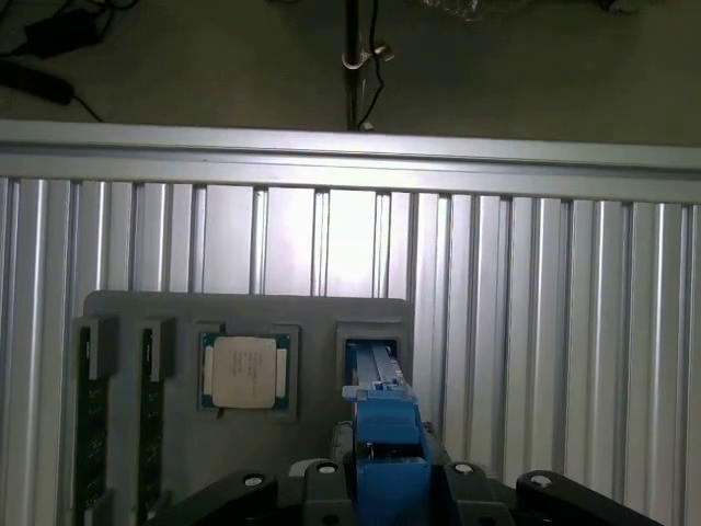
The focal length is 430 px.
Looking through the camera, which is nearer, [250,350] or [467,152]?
[250,350]

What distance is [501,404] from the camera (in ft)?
0.905

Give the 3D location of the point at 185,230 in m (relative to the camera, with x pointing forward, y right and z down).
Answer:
(0.275, -0.105, -0.024)

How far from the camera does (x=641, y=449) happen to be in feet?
0.905

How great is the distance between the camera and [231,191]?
276mm

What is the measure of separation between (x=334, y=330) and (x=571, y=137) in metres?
1.098

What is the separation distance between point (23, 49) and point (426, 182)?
4.299 feet

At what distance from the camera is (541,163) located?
0.923 feet

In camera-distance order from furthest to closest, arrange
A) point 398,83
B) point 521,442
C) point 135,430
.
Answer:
1. point 398,83
2. point 521,442
3. point 135,430

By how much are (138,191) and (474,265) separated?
223 mm

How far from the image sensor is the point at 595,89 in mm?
1122

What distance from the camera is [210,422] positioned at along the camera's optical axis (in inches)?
10.39

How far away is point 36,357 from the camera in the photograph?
271 mm

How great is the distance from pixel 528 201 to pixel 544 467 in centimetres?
17.2

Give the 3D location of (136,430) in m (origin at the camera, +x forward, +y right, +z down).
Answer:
(0.240, -0.120, 0.091)

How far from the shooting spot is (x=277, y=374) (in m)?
0.252

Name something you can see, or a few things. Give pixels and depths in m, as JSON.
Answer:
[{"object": "disk", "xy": [385, 421], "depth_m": 0.113}]

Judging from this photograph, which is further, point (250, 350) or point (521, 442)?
point (521, 442)
